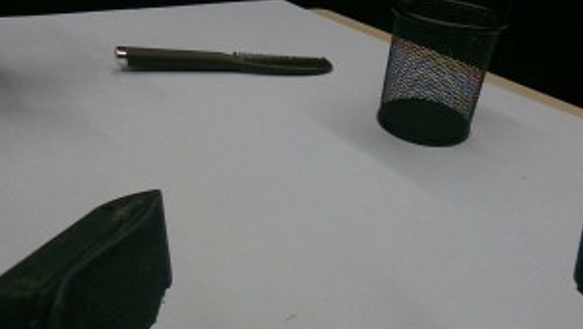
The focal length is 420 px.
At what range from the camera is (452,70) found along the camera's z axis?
30.4cm

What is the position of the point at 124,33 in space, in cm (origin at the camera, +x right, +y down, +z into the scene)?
(-19.6, -15.5, 52.7)

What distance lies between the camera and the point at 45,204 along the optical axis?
0.839 feet

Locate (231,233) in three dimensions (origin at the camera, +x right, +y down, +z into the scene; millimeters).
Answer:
(-33, 39, 240)

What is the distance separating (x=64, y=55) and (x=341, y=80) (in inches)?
11.13

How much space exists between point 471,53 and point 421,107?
0.05m

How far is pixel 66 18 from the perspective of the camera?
22.11 inches

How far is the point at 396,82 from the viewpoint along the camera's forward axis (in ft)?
1.09

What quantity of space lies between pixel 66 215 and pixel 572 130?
419 millimetres

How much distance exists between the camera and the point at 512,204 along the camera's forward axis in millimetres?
274

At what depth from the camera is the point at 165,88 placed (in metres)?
0.40

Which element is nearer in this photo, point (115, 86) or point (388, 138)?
point (388, 138)

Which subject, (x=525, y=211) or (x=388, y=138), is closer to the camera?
(x=525, y=211)

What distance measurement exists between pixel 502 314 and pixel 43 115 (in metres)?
0.35

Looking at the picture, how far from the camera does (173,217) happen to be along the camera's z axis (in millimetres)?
250

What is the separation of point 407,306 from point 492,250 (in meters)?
0.07

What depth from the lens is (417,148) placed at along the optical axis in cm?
33.4

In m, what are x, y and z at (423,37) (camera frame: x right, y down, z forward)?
(0.096, -0.092, 0.300)

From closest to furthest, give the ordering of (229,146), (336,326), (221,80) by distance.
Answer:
1. (336,326)
2. (229,146)
3. (221,80)

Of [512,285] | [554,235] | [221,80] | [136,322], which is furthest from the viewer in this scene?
[221,80]

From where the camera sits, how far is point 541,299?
204 millimetres

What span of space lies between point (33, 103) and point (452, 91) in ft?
1.09

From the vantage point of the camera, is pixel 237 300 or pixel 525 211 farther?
pixel 525 211
